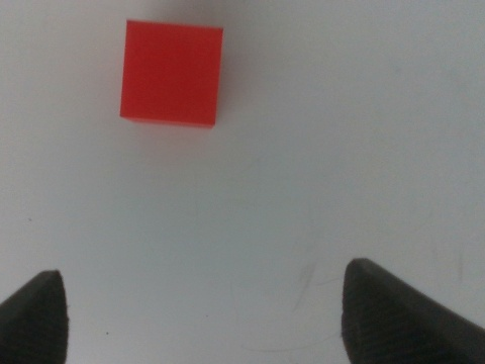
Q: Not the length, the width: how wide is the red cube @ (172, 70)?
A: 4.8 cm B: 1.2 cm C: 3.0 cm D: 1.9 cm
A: A
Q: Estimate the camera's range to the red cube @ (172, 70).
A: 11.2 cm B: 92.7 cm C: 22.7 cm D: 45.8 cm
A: C
